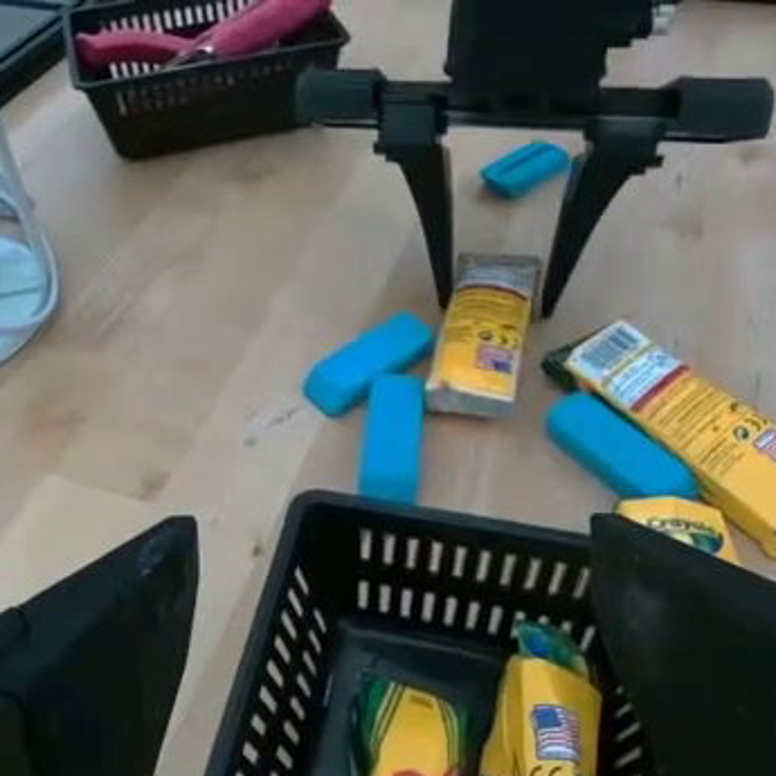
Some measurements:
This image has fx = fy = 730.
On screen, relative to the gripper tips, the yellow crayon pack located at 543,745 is lower.
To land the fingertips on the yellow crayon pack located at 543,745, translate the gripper 0.05 meters right, 0.09 meters down and 0.05 meters forward.
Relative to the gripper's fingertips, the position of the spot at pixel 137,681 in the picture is lower.
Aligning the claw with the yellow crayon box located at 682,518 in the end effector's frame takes 0.11 meters right and 0.06 meters down.
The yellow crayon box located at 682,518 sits 0.25 meters from the camera.
